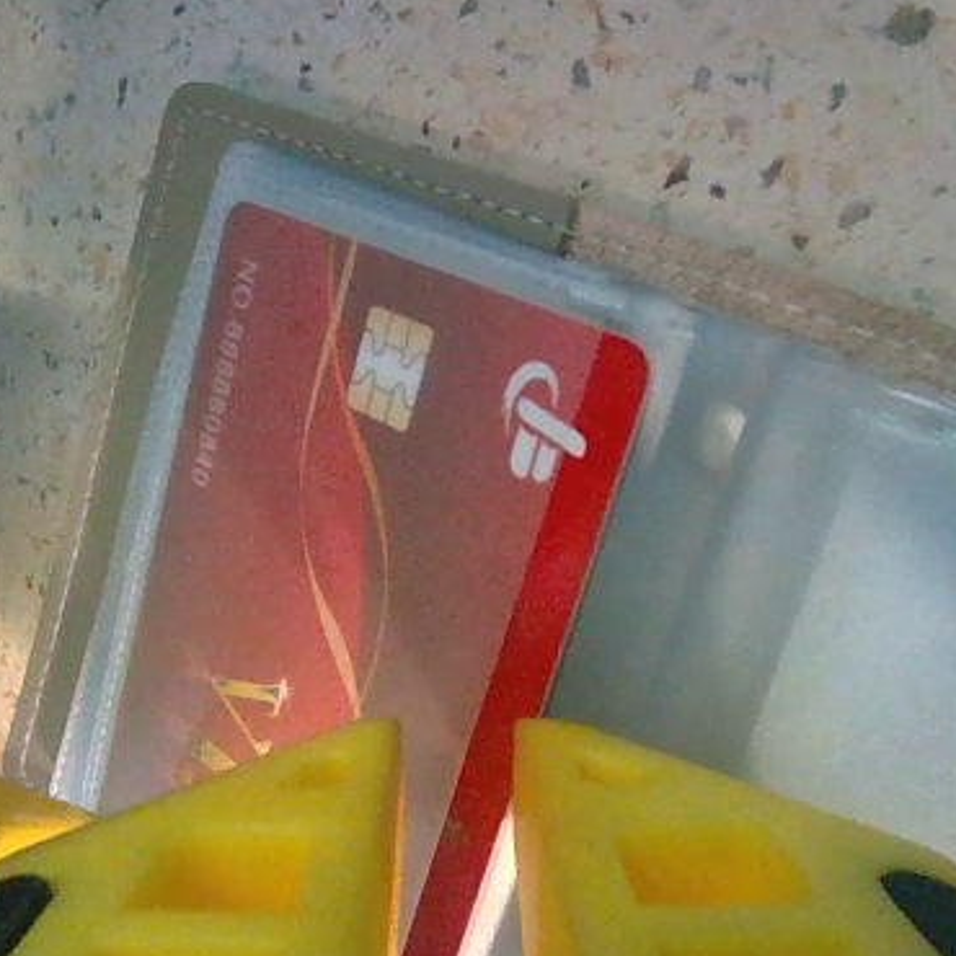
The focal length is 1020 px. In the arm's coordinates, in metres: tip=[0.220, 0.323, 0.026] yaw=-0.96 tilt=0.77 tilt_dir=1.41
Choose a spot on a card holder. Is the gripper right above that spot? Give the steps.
Card holder: pixel (923, 580)
Where the gripper would land: (486, 760)
Gap right in the picture ≈ 0.039 m
Gap up in the picture ≈ 0.019 m
Picture right, in the arm's axes = (cos(yaw), sin(yaw)) = (cos(-0.96), sin(-0.96)) = (0.574, -0.819)
Picture up, in the arm's axes = (-sin(yaw), cos(yaw)) = (0.819, 0.574)
Move = gap right * picture right + gap up * picture up = 0.039 * (0.574, -0.819) + 0.019 * (0.819, 0.574) = (0.038, -0.021) m
Goal = tip + move = (0.220, 0.323) + (0.038, -0.021) = (0.258, 0.302) m
Distance to move = sqrt(0.038^2 + (-0.021)^2) = 0.043 m
Lined up (within 0.02 m)? 0.043 >= 0.02, so no
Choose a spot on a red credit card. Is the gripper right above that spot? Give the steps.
Red credit card: pixel (401, 450)
Where the gripper would land: (486, 760)
Gap right in the picture ≈ -0.009 m
Gap up in the picture ≈ 0.029 m
Picture right, in the arm's axes = (cos(yaw), sin(yaw)) = (cos(-0.96), sin(-0.96)) = (0.574, -0.819)
Picture up, in the arm's axes = (-sin(yaw), cos(yaw)) = (0.819, 0.574)
Move = gap right * picture right + gap up * picture up = -0.009 * (0.574, -0.819) + 0.029 * (0.819, 0.574) = (0.019, 0.024) m
Goal = tip + move = (0.220, 0.323) + (0.019, 0.024) = (0.239, 0.347) m
Distance to move = sqrt(0.019^2 + 0.024^2) = 0.031 m
Lined up (within 0.02 m)? 0.031 >= 0.02, so no
